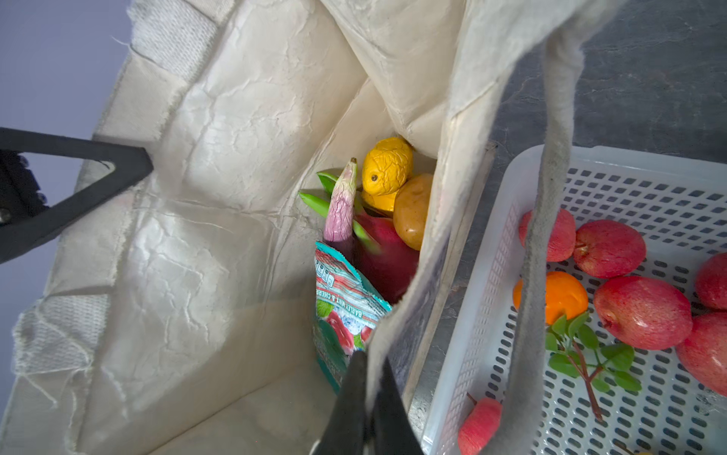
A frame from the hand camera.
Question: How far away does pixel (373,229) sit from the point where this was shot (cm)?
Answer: 27 cm

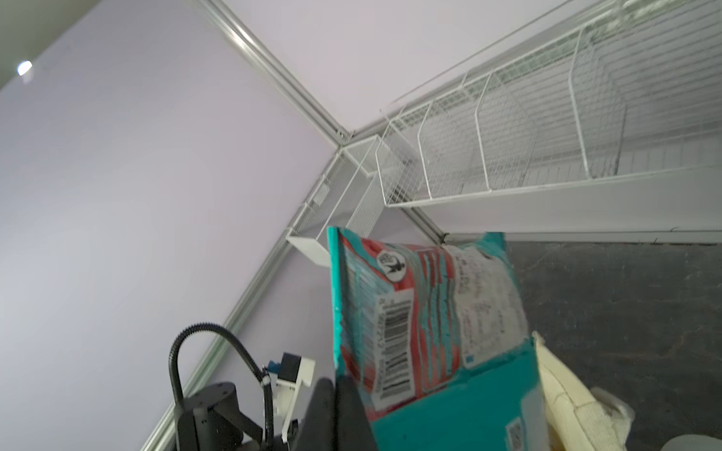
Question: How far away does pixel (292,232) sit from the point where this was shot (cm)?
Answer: 73 cm

